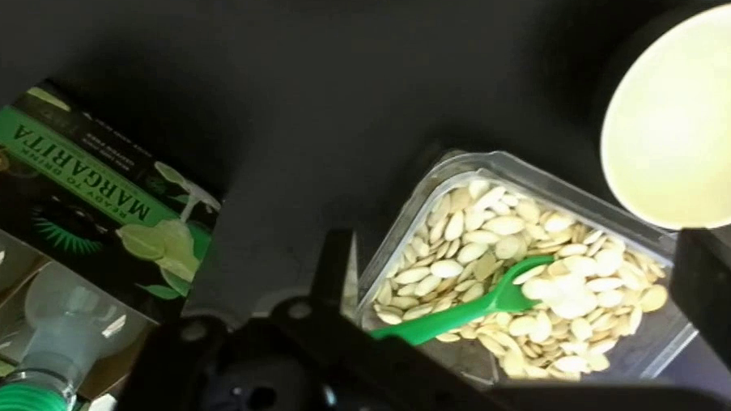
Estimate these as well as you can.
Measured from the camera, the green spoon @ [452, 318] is 12.3 in away.
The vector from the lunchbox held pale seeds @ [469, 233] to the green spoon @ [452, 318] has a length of 1.8 in.
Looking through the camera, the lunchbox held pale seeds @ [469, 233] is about 12.4 in away.
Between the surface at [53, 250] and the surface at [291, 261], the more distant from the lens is the surface at [291, 261].
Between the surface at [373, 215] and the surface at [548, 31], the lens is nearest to the surface at [548, 31].
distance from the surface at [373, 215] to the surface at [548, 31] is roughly 5.8 in
